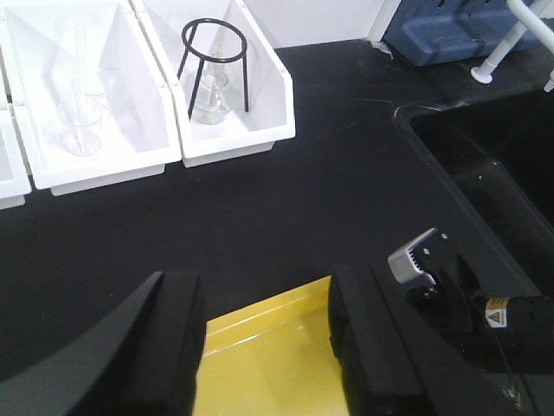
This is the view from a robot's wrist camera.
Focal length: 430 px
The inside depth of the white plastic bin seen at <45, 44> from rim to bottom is 4.2 inches.
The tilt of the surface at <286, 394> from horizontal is 1 deg.
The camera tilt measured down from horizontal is 54 deg.
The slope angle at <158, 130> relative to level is 85 deg.
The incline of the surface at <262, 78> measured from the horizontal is 83 deg.
